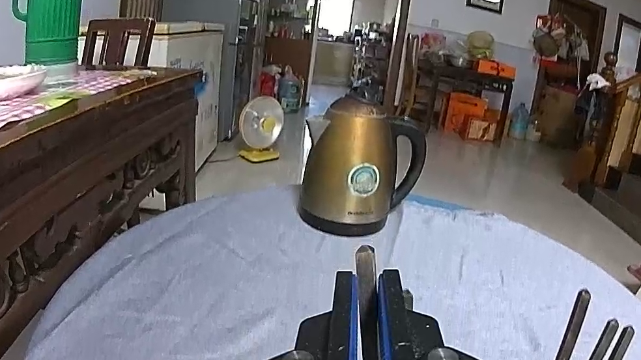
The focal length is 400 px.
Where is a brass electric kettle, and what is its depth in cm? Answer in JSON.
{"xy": [348, 194], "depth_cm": 62.6}
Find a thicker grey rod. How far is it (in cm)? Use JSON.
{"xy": [619, 351], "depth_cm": 15.8}
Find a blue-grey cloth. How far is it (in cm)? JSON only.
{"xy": [206, 289], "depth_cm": 45.8}
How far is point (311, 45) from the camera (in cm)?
448.7
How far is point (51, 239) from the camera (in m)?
0.38
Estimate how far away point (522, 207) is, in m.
2.58
